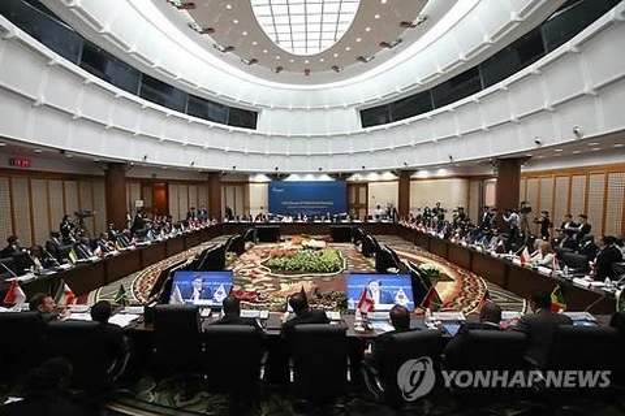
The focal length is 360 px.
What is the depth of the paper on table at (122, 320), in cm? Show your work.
Endpoints: (108, 320), (137, 320)
Real span ≈ 33.3 cm
Span in the image = 137 − 108 = 29 px
Distance = focal length × real span ÷ span in the image = 360 × 33.3 ÷ 29 = 413.4 cm
